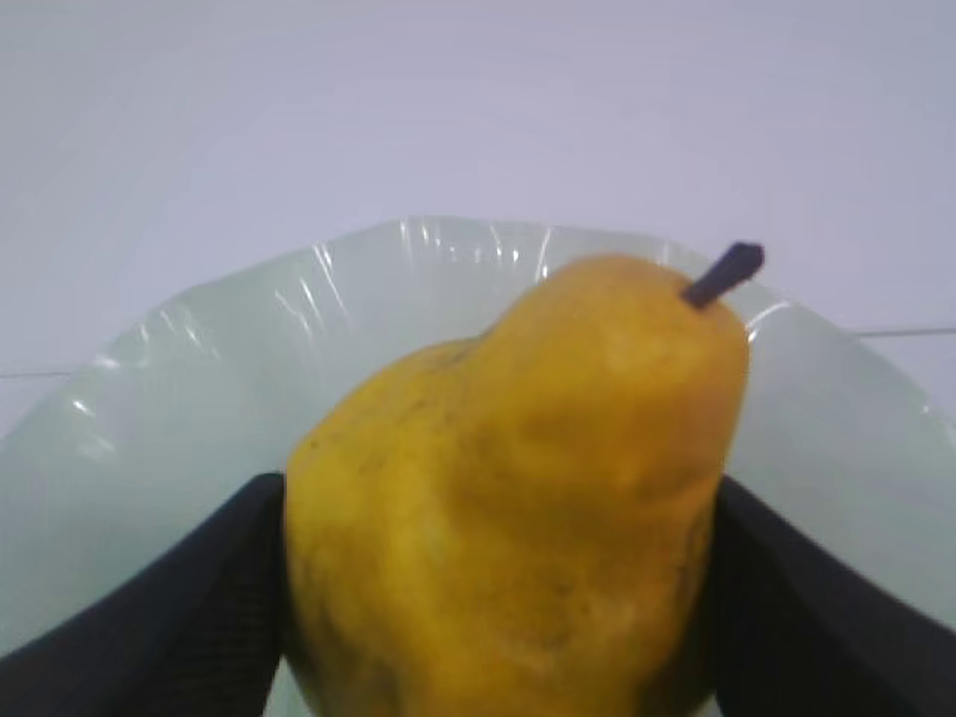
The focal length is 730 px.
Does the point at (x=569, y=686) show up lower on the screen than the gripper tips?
yes

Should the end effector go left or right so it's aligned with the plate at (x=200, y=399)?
left

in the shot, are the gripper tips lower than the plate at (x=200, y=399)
yes

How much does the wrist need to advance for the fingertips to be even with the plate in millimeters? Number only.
66

